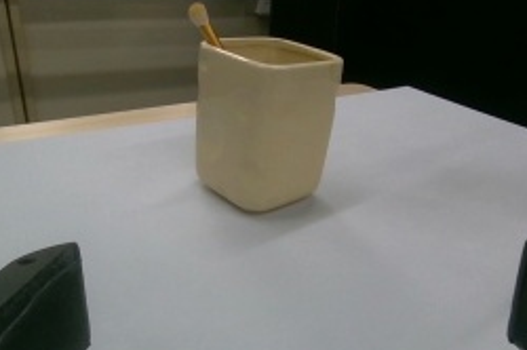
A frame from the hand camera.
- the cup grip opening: 99 millimetres.
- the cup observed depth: 283 millimetres.
